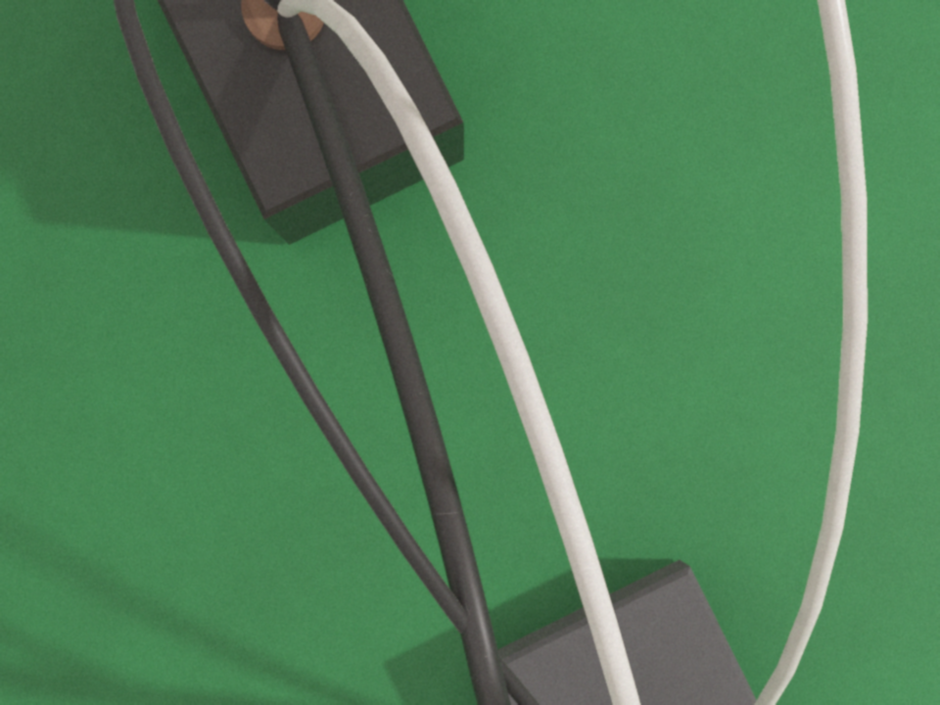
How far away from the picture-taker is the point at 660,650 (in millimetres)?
504

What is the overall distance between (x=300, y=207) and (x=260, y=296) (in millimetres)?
146

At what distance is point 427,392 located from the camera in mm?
398

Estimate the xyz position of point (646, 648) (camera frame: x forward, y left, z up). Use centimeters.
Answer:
(50.4, -6.2, -10.4)

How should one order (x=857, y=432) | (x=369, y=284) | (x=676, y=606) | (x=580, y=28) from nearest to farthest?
(x=857, y=432)
(x=369, y=284)
(x=676, y=606)
(x=580, y=28)

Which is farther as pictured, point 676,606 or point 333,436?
point 676,606

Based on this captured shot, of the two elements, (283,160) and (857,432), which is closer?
(857,432)

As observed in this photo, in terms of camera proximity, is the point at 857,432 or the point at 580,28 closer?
the point at 857,432

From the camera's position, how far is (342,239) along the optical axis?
540 mm

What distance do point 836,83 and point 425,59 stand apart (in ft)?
0.73

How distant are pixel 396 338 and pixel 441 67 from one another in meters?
0.17

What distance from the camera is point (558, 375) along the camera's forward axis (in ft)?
1.76

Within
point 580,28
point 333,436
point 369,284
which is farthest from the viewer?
point 580,28

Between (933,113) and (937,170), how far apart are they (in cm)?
2.2

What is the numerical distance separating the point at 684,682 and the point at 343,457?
0.678ft

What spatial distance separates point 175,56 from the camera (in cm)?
54.3

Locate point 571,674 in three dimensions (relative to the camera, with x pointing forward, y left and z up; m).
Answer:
(0.504, -0.036, -0.113)

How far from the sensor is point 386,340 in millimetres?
405

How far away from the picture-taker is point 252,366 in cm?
53.7

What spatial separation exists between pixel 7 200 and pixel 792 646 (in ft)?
1.11

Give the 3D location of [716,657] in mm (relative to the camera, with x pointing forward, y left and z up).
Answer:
(504, -87, -107)

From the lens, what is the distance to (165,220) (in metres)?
0.54

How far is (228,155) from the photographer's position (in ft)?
1.78
